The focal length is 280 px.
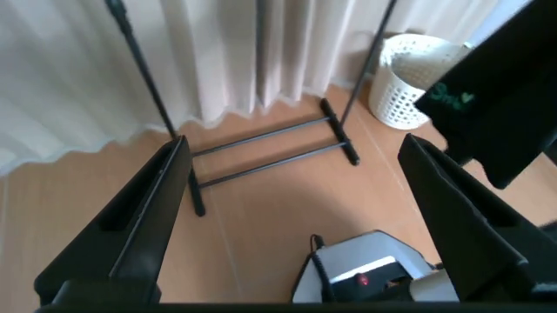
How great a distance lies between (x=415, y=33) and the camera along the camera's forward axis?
1.469 m

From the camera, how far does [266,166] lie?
131.3 cm

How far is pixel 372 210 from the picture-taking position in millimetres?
1254

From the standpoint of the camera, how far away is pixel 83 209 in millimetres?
1191

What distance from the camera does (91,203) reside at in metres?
1.206

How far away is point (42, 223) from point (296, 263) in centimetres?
105.3

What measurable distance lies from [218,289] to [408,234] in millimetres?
814

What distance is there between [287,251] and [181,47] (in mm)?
883

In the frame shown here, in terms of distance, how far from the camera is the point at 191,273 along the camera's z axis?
3.571 ft

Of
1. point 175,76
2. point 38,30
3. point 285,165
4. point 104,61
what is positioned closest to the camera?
point 38,30

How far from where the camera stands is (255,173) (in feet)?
4.304

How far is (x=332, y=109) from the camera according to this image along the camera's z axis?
146.9cm

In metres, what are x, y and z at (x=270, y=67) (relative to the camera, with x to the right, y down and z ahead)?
(-0.028, -0.385, 1.229)

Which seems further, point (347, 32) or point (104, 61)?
point (347, 32)

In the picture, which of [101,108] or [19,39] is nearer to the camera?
[19,39]

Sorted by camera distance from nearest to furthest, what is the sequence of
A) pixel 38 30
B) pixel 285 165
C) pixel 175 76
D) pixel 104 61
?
pixel 38 30
pixel 104 61
pixel 175 76
pixel 285 165

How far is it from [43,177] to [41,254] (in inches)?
13.74

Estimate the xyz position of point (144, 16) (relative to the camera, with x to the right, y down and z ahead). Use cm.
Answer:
(-42.2, -44.7, 90.4)

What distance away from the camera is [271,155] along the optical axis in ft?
4.460

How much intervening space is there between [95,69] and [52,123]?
0.327m

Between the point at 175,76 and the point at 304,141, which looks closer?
the point at 175,76

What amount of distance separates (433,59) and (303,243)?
1.114 metres

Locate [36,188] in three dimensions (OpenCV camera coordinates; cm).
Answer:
(-105.1, 14.0, 122.8)
